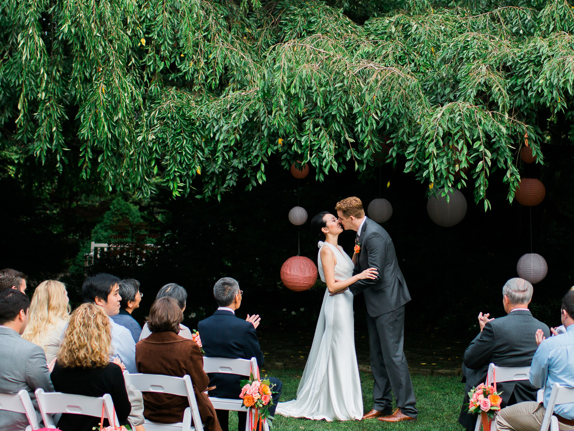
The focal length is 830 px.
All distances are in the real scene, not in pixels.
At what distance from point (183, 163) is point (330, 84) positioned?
184cm

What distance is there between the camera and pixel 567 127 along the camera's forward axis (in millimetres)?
9310

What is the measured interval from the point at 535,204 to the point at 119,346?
242 inches

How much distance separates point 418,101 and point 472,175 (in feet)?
3.09

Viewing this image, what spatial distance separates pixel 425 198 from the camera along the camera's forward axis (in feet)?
45.2

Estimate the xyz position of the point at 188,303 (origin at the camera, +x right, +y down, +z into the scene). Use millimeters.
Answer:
(-1765, 1610, 15544)

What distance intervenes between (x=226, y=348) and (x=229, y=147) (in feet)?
10.6

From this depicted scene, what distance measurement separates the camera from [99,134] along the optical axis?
8813 mm

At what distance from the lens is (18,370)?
487 centimetres

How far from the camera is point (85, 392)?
15.7ft

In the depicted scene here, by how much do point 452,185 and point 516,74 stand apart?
1.38 meters

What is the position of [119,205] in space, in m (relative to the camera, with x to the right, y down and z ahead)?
(-4.40, -0.28, 22.89)

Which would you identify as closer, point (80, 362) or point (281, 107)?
point (80, 362)

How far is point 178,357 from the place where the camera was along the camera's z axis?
537cm

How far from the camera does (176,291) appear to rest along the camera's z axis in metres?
5.98

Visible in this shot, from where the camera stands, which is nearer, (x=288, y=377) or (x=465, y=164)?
(x=465, y=164)

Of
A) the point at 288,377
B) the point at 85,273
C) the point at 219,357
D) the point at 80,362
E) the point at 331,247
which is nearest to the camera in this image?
the point at 80,362

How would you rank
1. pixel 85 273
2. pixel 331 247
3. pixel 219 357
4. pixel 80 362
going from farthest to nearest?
pixel 85 273, pixel 331 247, pixel 219 357, pixel 80 362

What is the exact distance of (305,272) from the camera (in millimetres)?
9121

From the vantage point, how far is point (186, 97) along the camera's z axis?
954 centimetres

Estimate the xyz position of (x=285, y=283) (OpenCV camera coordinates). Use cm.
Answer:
(0, 73, 900)

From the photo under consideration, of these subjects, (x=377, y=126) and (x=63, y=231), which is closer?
(x=377, y=126)

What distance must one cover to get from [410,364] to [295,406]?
335 centimetres
